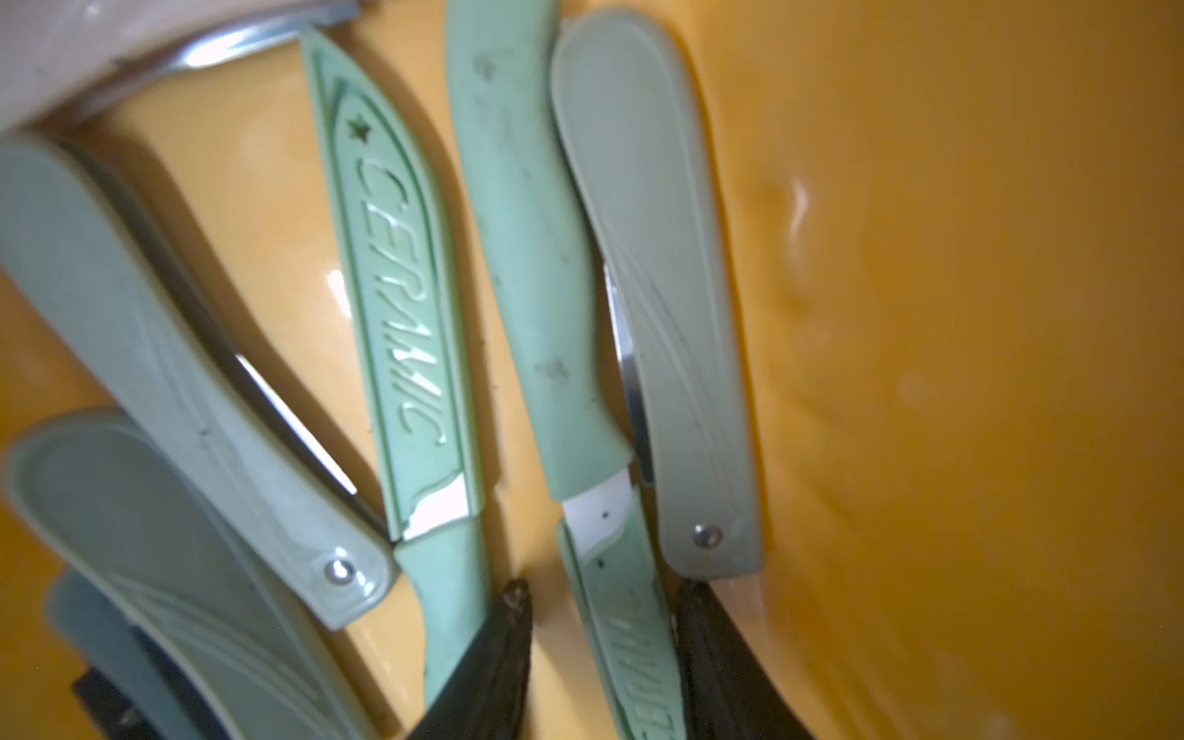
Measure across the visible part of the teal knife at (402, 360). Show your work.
Real span ≈ 1.8 cm
Edges: (362, 368), (464, 350)
Apparent span = √((464 - 362)² + (368 - 350)²) = 104 px
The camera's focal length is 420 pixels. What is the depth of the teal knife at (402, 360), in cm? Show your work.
Distance = focal length × real span / apparent span = 420 × 1.8 / 104 = 7.3 cm
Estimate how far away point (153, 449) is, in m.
0.076
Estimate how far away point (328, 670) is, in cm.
9.3
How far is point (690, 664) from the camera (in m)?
0.080
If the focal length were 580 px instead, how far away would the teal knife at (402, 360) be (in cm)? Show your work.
Distance = focal length × real span / apparent span = 580 × 1.8 / 104 = 10.0 cm
